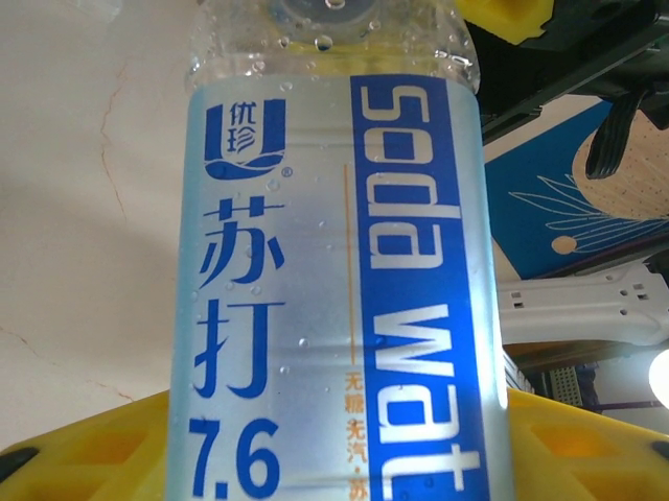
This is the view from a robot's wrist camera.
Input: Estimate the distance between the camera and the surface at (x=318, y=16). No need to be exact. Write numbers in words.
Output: seven centimetres
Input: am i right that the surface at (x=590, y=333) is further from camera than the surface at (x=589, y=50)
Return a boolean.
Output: true
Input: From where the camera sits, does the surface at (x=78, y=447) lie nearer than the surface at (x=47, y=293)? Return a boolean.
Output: true
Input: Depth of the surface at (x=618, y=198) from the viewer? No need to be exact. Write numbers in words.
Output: fifty-eight centimetres
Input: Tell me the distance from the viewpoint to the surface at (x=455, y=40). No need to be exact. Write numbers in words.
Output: seven centimetres
